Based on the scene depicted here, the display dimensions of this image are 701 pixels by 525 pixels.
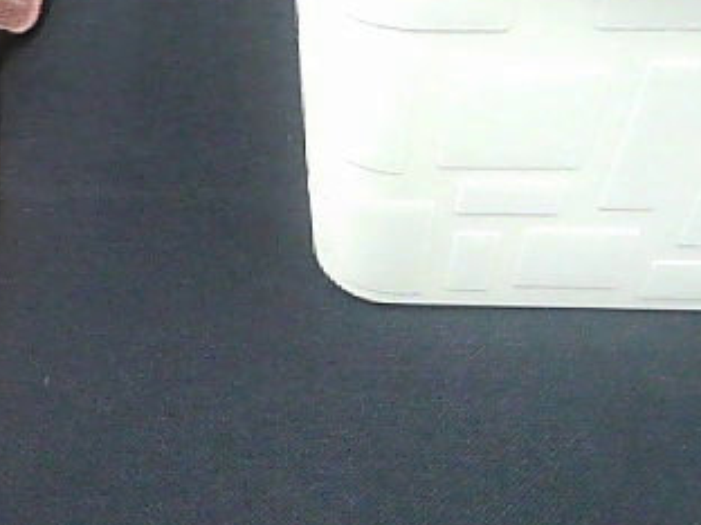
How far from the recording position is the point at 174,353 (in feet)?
1.434

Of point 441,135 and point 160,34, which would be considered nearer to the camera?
point 441,135

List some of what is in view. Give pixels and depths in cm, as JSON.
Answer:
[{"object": "white bin", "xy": [612, 93], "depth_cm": 35.0}]

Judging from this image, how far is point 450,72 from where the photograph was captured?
34.4cm

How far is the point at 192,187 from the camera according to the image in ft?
1.625

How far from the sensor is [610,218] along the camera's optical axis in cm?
40.0

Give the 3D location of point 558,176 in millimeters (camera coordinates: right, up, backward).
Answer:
(68, 28, -381)

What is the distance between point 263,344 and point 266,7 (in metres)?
0.211

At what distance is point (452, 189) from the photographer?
0.387m

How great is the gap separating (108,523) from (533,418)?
0.530 ft

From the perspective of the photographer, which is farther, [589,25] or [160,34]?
[160,34]

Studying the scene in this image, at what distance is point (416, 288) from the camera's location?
0.435m

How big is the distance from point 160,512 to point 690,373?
0.208 metres

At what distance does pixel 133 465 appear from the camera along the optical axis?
40.4 cm

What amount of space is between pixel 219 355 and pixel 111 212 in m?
0.091

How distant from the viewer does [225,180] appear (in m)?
0.499

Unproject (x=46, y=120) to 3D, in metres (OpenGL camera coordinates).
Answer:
(-0.142, 0.067, -0.518)
